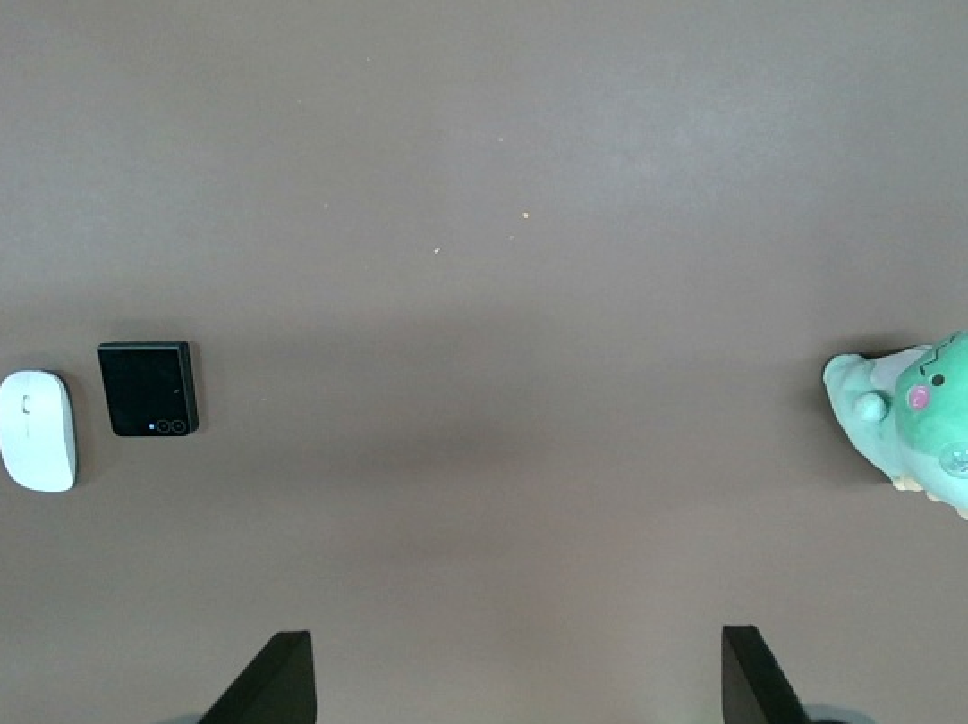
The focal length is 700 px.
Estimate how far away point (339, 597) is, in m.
0.664
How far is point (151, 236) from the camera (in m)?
0.581
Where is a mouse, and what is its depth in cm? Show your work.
Position in the image: (33, 404)
Edges: (29, 370), (41, 491)
Span in pixels = √((41 − 29)² + (491 − 370)²) = 122 px
Real span ≈ 11.1 cm
Depth = focal length × real span ÷ span in pixels = 700 × 11.1 ÷ 122 = 63.7 cm
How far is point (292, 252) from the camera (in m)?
0.583
